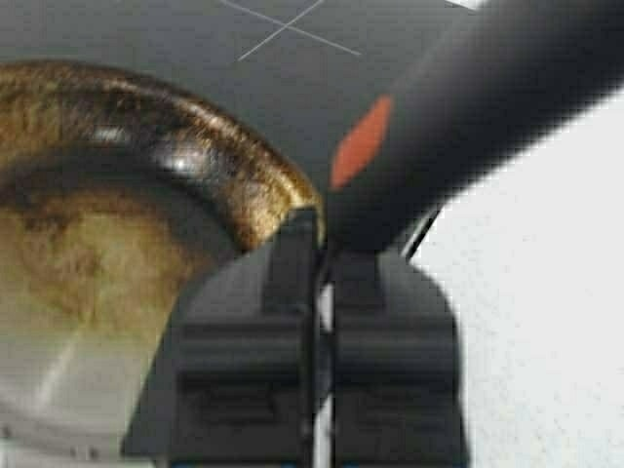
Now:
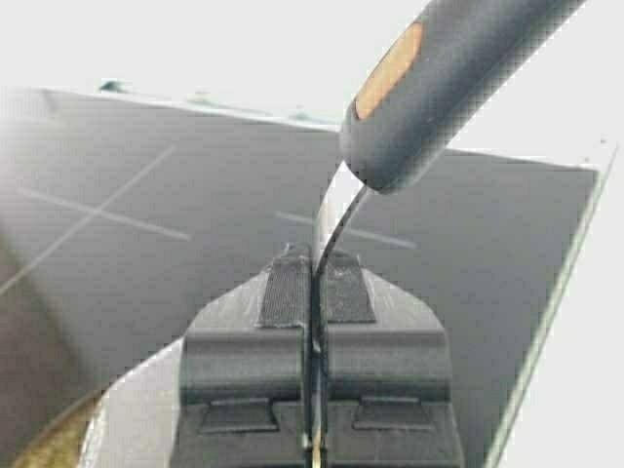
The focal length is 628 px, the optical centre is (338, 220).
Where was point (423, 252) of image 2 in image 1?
[366, 60]
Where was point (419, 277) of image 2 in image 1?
[360, 79]
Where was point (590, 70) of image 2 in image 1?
out of view
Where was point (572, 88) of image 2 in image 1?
out of view
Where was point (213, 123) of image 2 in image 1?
out of view
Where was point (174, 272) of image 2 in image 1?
[94, 23]
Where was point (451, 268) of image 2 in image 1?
[393, 77]
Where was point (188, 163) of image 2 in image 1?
out of view
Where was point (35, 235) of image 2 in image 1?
out of view
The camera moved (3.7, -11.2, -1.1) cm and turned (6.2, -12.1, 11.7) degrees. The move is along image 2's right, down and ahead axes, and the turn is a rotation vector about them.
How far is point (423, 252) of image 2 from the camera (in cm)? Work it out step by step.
Match in image 1: (366, 60)
Lens distortion: small
Corrected for the turn = (366, 60) rotated by (-6.2, 12.1, -11.7) degrees = (472, 111)
Disparity in y = 111 - 252 = -141 px
Pixels from centre = 111 - 220 = -109 px
Depth = (focal length * move down - pixels from centre * move ahead) / disparity = (628 * (-11.2) - (-109) * (-1.1)) / (-141) = (-7033.6 - 119.9) / (-141) = -7153.5 / (-141) = 50.7 cm
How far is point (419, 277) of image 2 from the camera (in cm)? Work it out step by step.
Match in image 1: (360, 79)
Lens distortion: small
Corrected for the turn = (360, 79) rotated by (-6.2, 12.1, -11.7) degrees = (470, 131)
Disparity in y = 131 - 277 = -146 px
Pixels from centre = 131 - 220 = -89 px
Depth = (focal length * move down - pixels from centre * move ahead) / disparity = (628 * (-11.2) - (-89) * (-1.1)) / (-146) = (-7033.6 - 97.9) / (-146) = -7131.5 / (-146) = 48.8 cm
